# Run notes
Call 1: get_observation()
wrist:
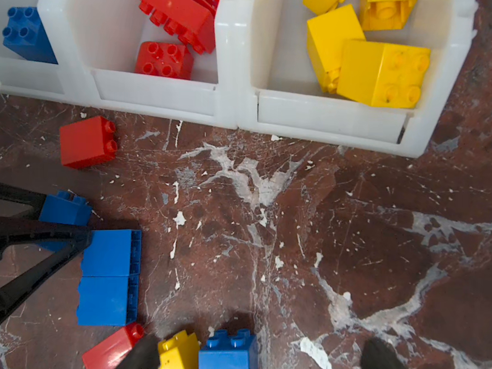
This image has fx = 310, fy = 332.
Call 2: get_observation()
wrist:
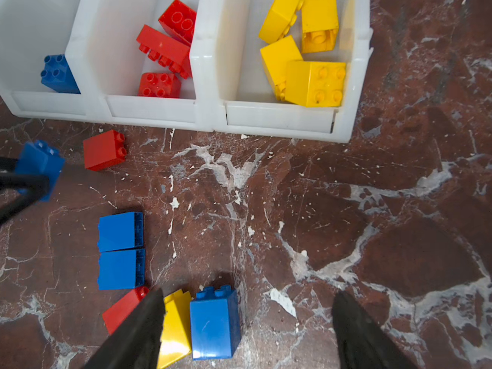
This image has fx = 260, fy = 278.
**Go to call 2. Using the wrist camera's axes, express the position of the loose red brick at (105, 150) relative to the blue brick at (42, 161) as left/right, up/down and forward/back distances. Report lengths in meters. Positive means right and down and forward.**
[0.018, -0.010, 0.062]

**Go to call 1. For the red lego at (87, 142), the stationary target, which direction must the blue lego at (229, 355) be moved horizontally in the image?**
left

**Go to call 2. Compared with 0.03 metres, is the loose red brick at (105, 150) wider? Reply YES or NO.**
YES

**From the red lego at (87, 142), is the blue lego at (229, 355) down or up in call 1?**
down

